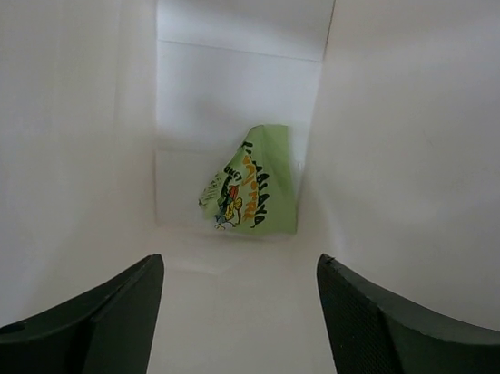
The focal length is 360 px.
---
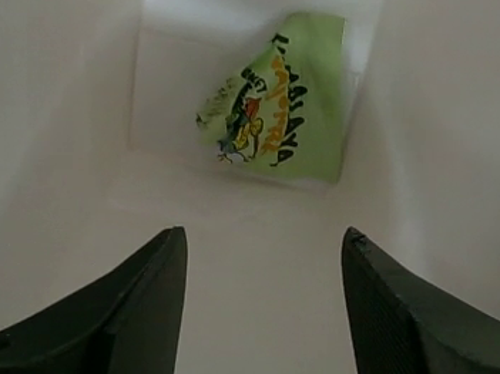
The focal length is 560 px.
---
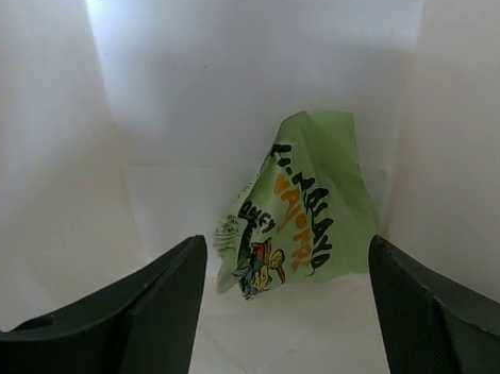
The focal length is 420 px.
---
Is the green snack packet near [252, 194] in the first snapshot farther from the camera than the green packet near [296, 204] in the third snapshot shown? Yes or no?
Yes
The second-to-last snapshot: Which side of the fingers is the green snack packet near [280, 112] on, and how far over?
8mm right
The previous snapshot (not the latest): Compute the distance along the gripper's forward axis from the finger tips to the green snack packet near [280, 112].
114mm
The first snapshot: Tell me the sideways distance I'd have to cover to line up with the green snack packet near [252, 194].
10mm right
